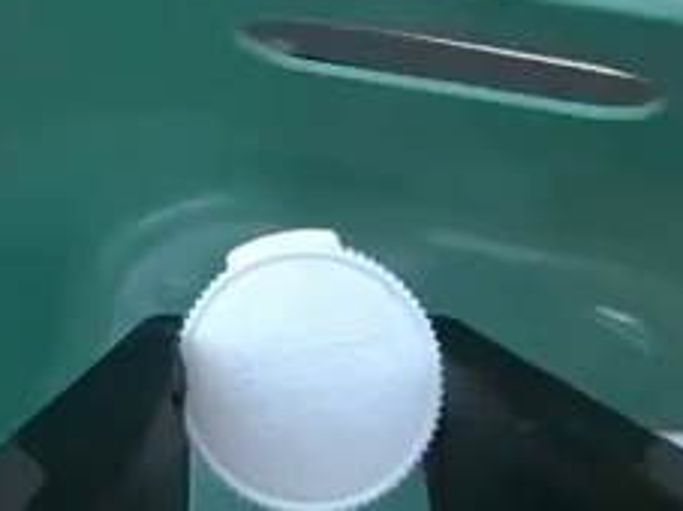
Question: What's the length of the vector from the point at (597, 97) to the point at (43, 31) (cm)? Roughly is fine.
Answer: 6 cm

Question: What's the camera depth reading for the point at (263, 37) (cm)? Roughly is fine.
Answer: 11 cm

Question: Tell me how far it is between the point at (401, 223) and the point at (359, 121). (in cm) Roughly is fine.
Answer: 3 cm

